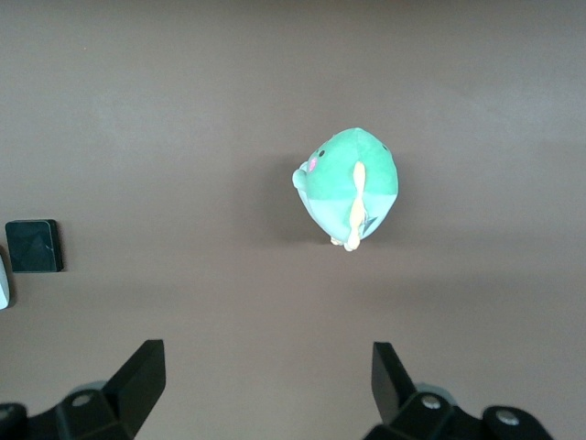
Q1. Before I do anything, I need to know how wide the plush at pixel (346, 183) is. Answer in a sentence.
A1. The plush at pixel (346, 183) has a width of 0.111 m.

